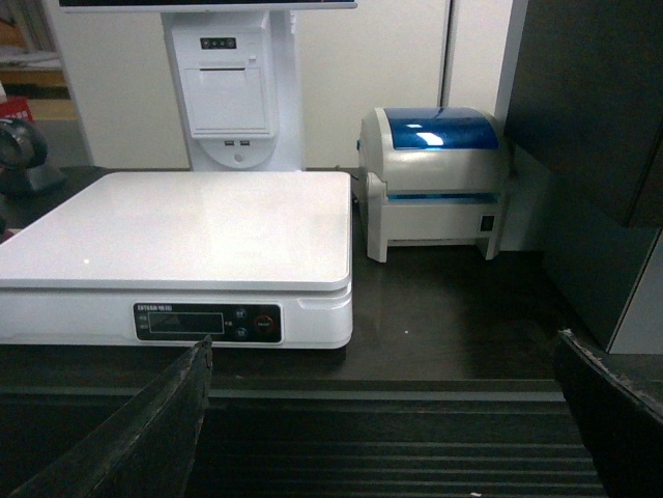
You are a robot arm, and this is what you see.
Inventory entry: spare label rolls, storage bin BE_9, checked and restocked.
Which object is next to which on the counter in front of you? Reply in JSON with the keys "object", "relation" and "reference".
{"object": "white machine with a blue cover", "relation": "next to", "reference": "white scale"}
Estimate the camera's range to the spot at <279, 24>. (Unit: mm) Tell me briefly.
About 567 mm.
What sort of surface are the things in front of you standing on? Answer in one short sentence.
They are standing on a dark, shiny counter.
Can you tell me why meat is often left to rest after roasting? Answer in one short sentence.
Resting helps the meat keep its juices when it is sliced.
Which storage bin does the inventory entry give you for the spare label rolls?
Bin BE_9
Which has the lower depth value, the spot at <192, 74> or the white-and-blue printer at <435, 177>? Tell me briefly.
Going with the white-and-blue printer at <435, 177>.
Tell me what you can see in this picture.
A wide white scale with a dark control panel sits beside a white machine with a blue cover, with a white upright unit behind the scale and the dark gripper fingers in the foreground.
